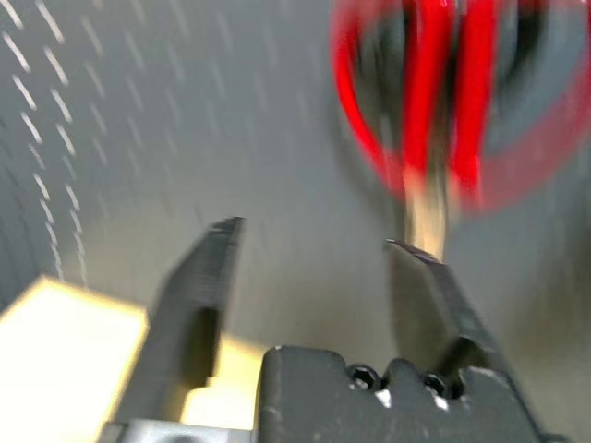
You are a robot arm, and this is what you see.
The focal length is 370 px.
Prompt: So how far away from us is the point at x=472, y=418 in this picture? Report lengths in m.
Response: about 0.065 metres

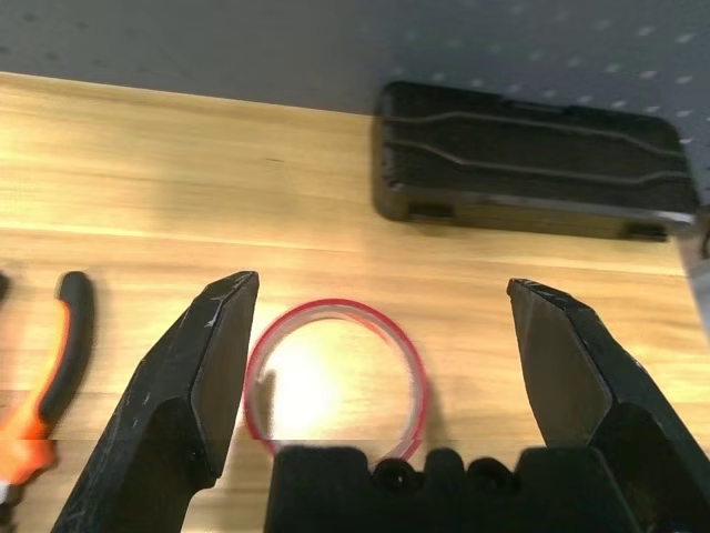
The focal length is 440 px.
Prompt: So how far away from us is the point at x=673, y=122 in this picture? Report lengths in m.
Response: about 0.299 metres

